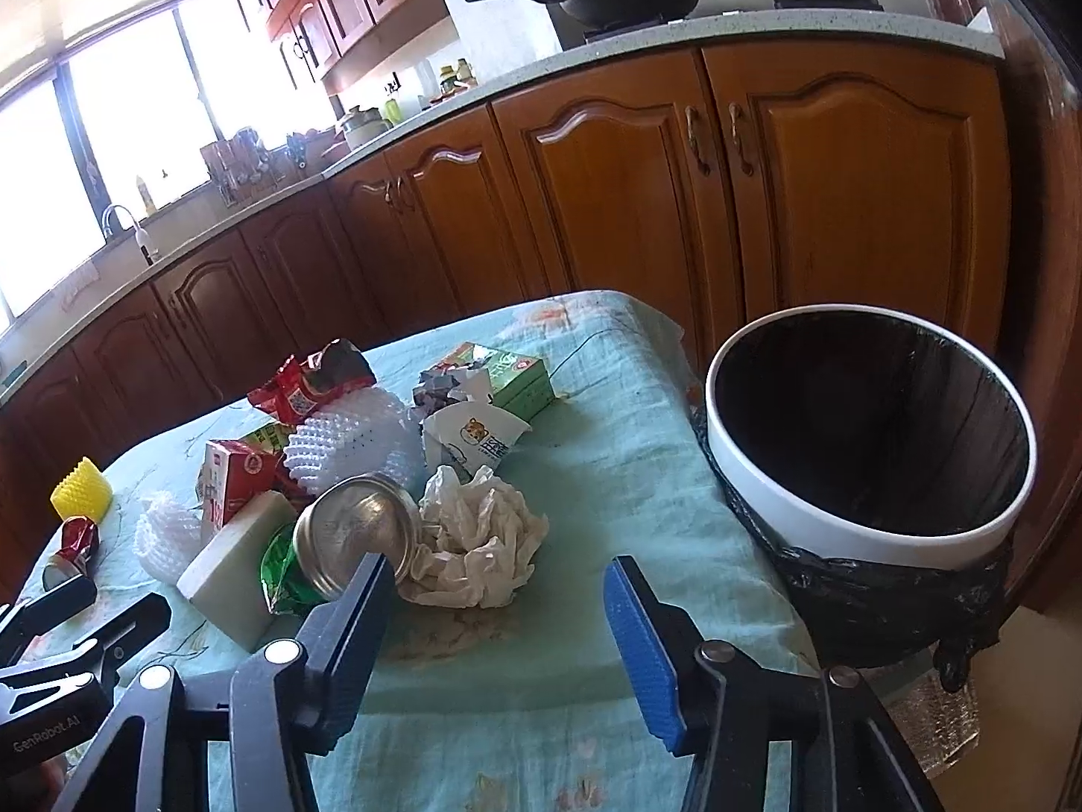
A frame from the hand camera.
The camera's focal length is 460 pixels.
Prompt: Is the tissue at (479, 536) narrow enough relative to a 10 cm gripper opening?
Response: yes

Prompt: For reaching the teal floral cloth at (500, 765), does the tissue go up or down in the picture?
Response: down

